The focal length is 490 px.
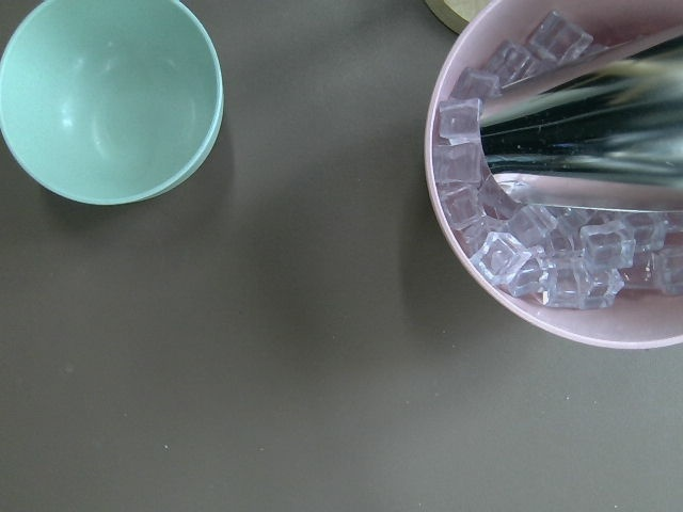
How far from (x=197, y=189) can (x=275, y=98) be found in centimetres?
8.4

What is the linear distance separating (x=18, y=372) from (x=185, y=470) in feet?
0.44

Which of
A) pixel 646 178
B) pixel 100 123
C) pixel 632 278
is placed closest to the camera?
pixel 646 178

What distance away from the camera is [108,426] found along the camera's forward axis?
1.104ft

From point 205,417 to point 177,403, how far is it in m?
0.02

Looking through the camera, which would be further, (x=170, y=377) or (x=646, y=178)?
(x=170, y=377)

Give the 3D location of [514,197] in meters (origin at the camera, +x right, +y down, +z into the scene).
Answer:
(0.094, -0.031, 0.270)

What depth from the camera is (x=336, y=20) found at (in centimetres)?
34.8

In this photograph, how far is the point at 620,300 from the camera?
0.945 ft

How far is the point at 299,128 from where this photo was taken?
34.5 centimetres

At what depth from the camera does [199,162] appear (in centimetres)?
29.9

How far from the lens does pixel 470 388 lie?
0.34 metres

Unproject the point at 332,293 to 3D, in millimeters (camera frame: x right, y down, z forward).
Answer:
(-7, 27, 340)

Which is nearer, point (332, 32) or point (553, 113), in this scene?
point (553, 113)

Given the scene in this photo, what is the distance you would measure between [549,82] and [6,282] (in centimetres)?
36.9

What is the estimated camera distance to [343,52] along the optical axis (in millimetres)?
347

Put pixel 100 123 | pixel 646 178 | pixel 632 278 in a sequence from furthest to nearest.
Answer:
pixel 100 123 > pixel 632 278 > pixel 646 178

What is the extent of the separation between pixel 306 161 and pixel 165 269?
12.3 cm

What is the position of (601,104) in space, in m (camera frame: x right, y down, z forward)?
(0.129, -0.075, 0.246)

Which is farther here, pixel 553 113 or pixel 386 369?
pixel 386 369

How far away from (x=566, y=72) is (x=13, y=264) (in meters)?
0.37

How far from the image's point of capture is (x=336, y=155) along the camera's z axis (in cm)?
34.4

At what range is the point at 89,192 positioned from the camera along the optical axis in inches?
11.76
